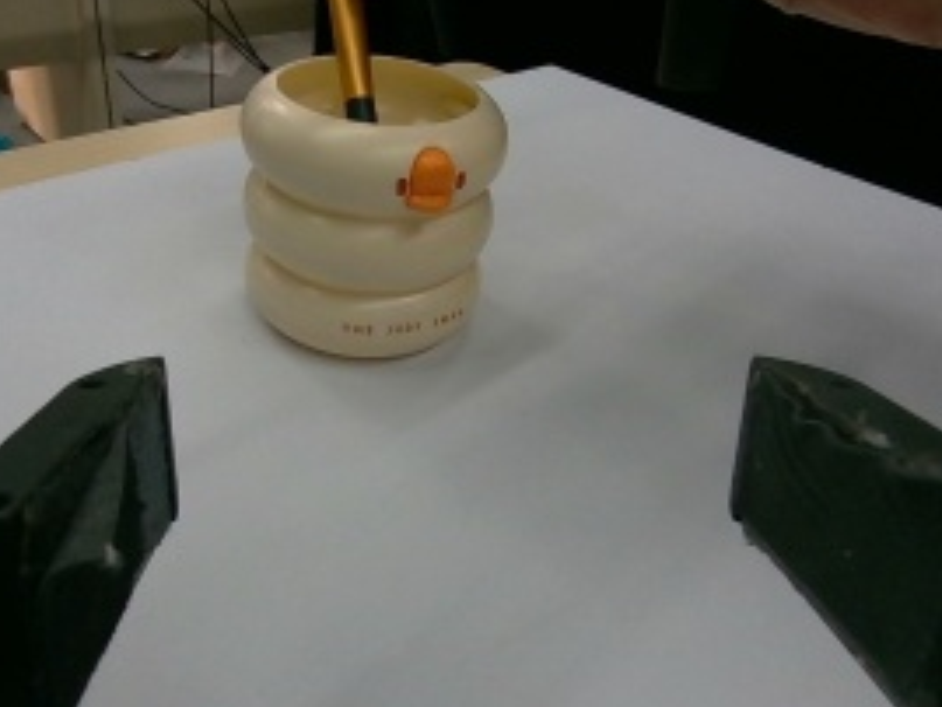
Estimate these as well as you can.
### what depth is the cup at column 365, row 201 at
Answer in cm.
26.6 centimeters

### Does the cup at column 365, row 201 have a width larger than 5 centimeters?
yep

